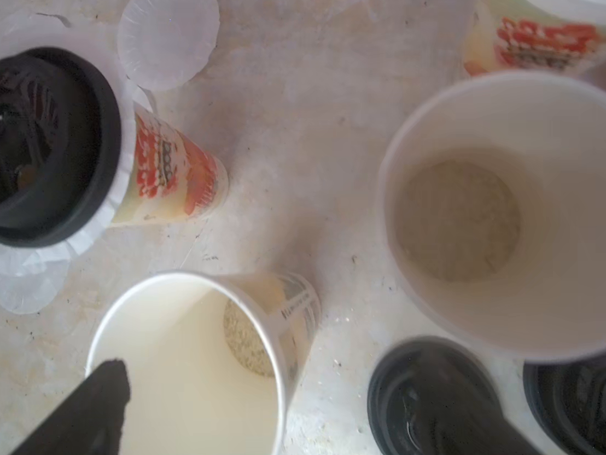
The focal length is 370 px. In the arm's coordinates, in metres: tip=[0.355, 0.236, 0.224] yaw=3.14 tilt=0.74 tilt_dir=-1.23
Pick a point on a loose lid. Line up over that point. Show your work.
Loose lid: pixel (390, 403)
Going straight down, the gripper lands at: (346, 309)
Offset right in the image: about 0.030 m
Offset up in the image: about -0.057 m
Image right, in the arm's axes = (cos(yaw), sin(yaw)) = (cos(3.14), sin(3.14)) = (-1.000, 0.002)
Image up, in the arm's axes = (-sin(yaw), cos(yaw)) = (-0.002, -1.000)
Move = offset right * image right + offset up * image up = 0.030 * (-1.000, 0.002) + (-0.057) * (-0.002, -1.000) = (-0.030, 0.057) m
Target = tip + move = (0.355, 0.236) + (-0.030, 0.057) = (0.325, 0.293) m
Length of the move = sqrt((-0.030)^2 + 0.057^2) = 0.064 m
Lined up already (within 0.02 m)? 0.064 >= 0.02, so no
